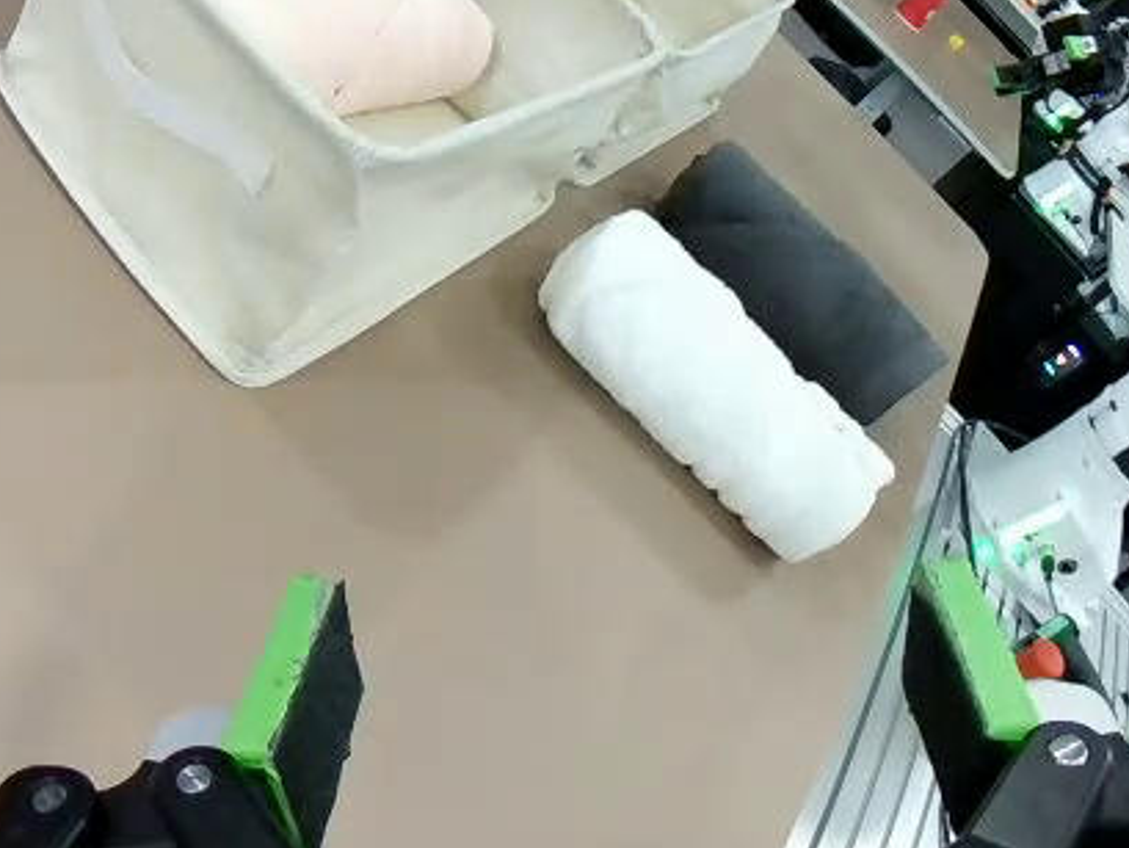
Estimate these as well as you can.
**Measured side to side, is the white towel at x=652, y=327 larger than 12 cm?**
Nope.

